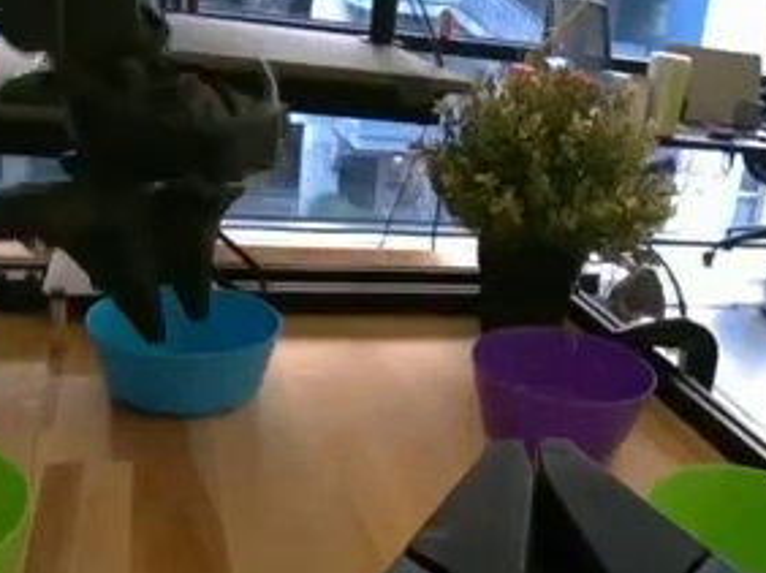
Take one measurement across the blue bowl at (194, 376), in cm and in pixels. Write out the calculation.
Actual size ≈ 9.9 cm
Edge pixels: (99, 354), (270, 354)
Apparent size = 270 − 99 = 171 px
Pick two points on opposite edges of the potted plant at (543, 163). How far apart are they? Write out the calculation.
Actual size ≈ 14.9 cm
Edge pixels: (511, 74), (581, 265)
Apparent size = √((581 − 511)² + (265 − 74)²) = 203 px
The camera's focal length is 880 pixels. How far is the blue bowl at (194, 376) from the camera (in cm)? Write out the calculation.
Distance from the camera = focal length × actual size ÷ apparent size = 880 × 9.9 ÷ 171 = 50.9 cm
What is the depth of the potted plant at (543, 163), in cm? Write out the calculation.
Distance from the camera = focal length × actual size ÷ apparent size = 880 × 14.9 ÷ 203 = 64.6 cm
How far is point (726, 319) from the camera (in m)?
3.513
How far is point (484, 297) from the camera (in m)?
0.720
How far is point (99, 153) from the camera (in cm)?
42.7
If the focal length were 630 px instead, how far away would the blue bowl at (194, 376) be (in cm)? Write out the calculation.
Distance from the camera = focal length × actual size ÷ apparent size = 630 × 9.9 ÷ 171 = 36.5 cm
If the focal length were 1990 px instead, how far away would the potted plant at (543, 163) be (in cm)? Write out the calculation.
Distance from the camera = focal length × actual size ÷ apparent size = 1990 × 14.9 ÷ 203 = 146.1 cm
